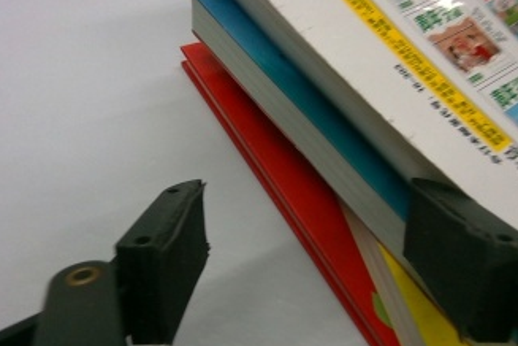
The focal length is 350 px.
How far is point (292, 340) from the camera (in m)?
0.125
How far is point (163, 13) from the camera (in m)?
0.221
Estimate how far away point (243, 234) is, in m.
0.145
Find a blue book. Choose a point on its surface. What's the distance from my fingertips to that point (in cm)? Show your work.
Where the fingertips would meet: pixel (309, 200), depth ~ 11.4 cm
Blue book: pixel (363, 178), depth ~ 11.5 cm
Forward = object depth - fingertip depth = 11.5 - 11.4 = 0.1 cm
Right of the fingertips ~ 1.8 cm
Down from the fingertips ~ -0.7 cm
Total distance = sqrt(forward**2 + right**2 + down**2) = sqrt(0.1**2 + 1.8**2 + (-0.7)**2) = 1.9 cm
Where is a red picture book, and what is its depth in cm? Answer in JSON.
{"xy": [304, 197], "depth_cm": 14.6}
